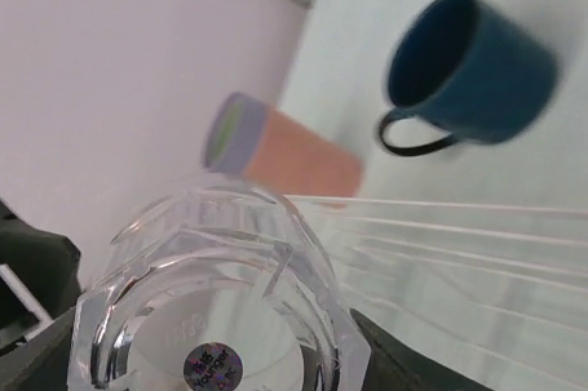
Prompt: What's the grasp width for the dark blue handled mug (millimetres)? No need to be exact.
Response: 112 mm

